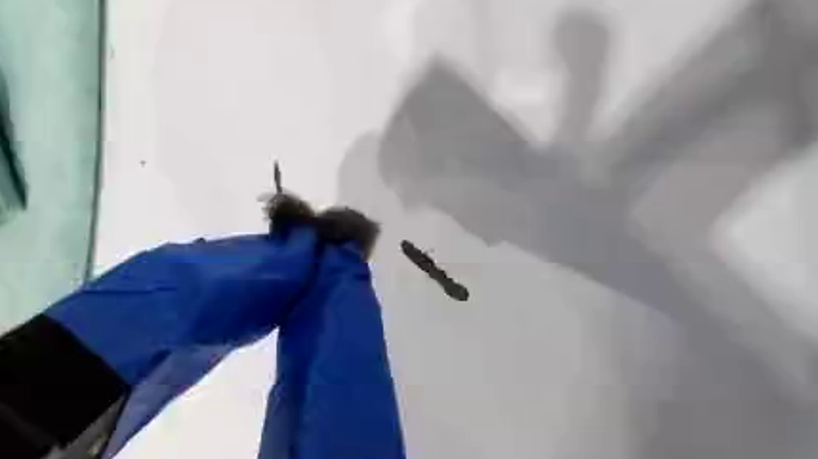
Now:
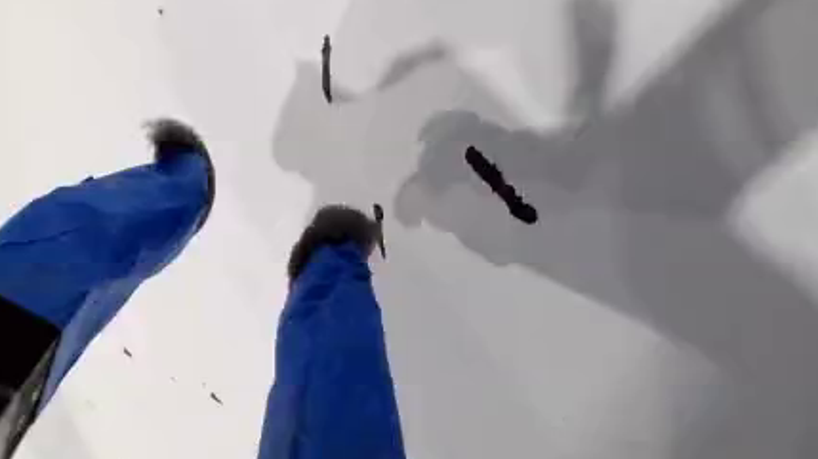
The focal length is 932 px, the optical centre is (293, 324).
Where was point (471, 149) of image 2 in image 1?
[406, 242]
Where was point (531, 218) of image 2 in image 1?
[463, 296]
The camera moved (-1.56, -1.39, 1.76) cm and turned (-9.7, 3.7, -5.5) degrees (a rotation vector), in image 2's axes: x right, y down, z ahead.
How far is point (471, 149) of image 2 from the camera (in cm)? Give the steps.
Match in image 1: (406, 242)
Lens distortion: small
Corrected for the turn = (406, 242) rotated by (9.7, -3.7, 5.5) degrees = (363, 89)
Disparity in x = 363 - 471 = -108 px
Pixels from centre = 363 - 293 = 70 px
Depth = (focal length * move right - pixels from centre * move ahead) / disparity = (932 * (-1.56) - 70 * 1.76) / (-108) = (-1453.92 - 123.2) / (-108) = -1577.12 / (-108) = 14.6 cm
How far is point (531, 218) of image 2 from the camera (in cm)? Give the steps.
Match in image 1: (463, 296)
Lens distortion: small
Corrected for the turn = (463, 296) rotated by (9.7, -3.7, 5.5) degrees = (413, 151)
Disparity in x = 413 - 531 = -118 px
Pixels from centre = 413 - 293 = 120 px
Depth = (focal length * move right - pixels from centre * move ahead) / disparity = (932 * (-1.56) - 120 * 1.76) / (-118) = (-1453.92 - 211.2) / (-118) = -1665.12 / (-118) = 14.1 cm
